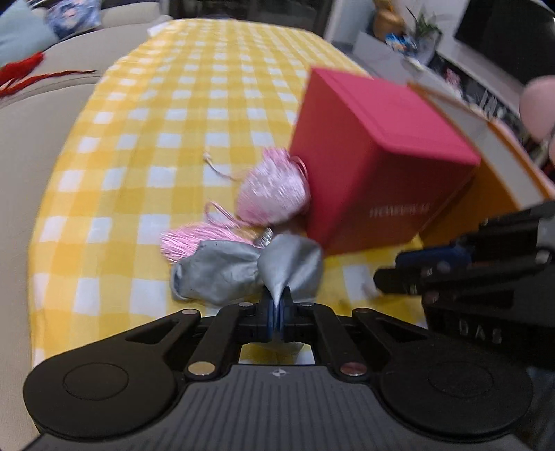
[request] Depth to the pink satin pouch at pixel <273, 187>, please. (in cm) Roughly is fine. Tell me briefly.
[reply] Roughly 20 cm from the viewpoint.
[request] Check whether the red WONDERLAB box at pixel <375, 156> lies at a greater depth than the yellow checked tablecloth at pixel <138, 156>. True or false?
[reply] false
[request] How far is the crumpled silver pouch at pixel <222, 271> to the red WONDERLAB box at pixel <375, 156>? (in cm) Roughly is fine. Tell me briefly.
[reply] Best guess: 11 cm.
